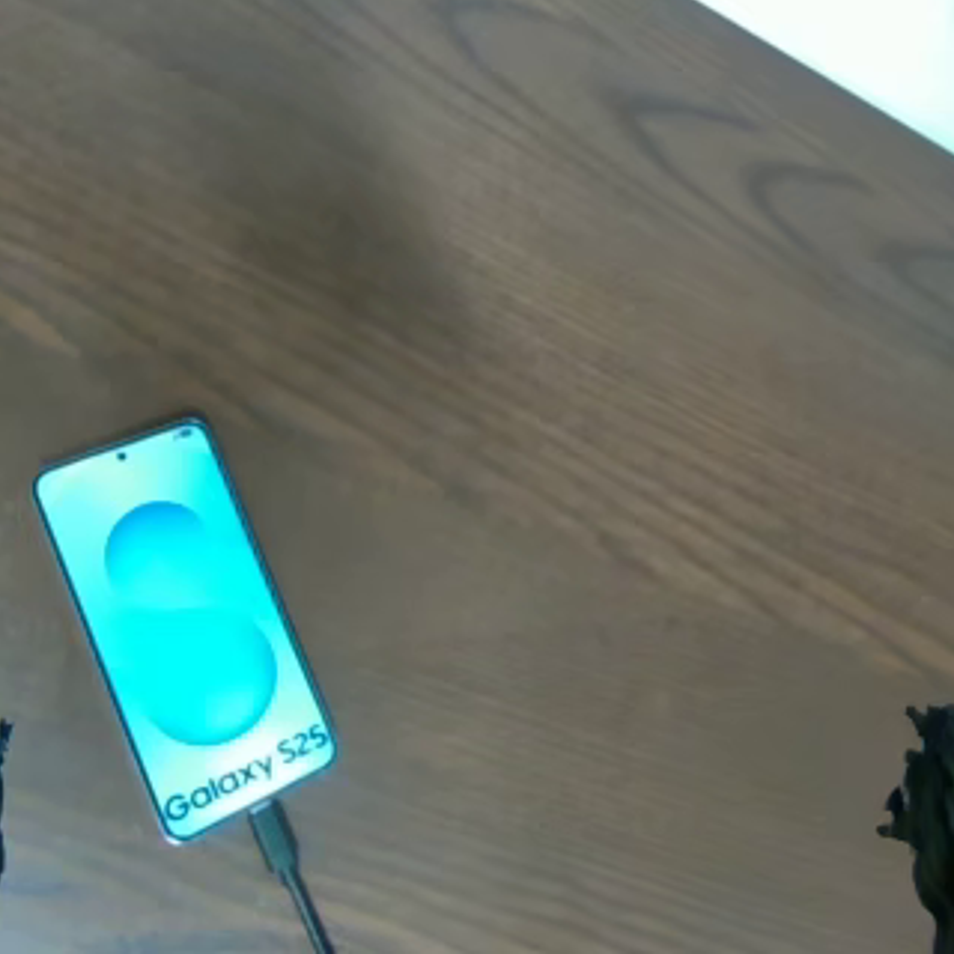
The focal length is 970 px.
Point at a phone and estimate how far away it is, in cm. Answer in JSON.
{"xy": [162, 564], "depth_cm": 36.5}
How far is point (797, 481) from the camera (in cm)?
51.2
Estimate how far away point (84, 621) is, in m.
0.354
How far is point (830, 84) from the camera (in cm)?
61.1
